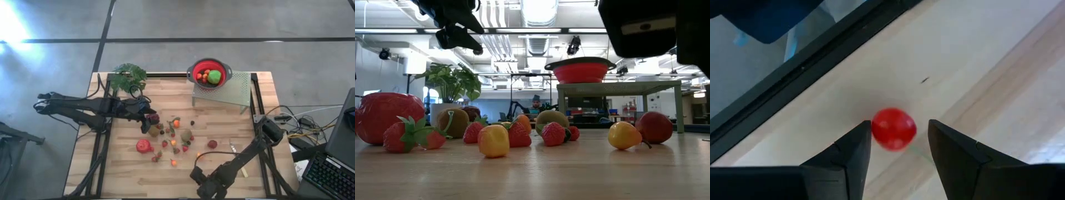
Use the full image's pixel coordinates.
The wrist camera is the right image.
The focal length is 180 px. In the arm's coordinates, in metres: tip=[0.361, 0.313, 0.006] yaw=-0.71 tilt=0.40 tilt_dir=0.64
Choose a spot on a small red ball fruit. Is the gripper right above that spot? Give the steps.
Small red ball fruit: at (894, 129)
Spot straight below the gripper: (903, 130)
Error right in the image ≈ -0.007 m
Error up in the image ≈ 0.002 m
Image right, in the arm's axes = (cos(yaw), sin(yaw)) = (cos(-0.71), sin(-0.71)) = (0.758, -0.652)
Image up, in the arm's axes = (-sin(yaw), cos(yaw)) = (0.652, 0.758)
Move = error right * image right + error up * image up = -0.007 * (0.758, -0.652) + 0.002 * (0.652, 0.758) = (-0.004, 0.006) m
Target = tip + move = (0.361, 0.313) + (-0.004, 0.006) = (0.357, 0.319) m
Length of the move = sqrt((-0.004)^2 + 0.006^2) = 0.007 m
Lined up (within 0.02 m)? 0.007 < 0.02, so yes
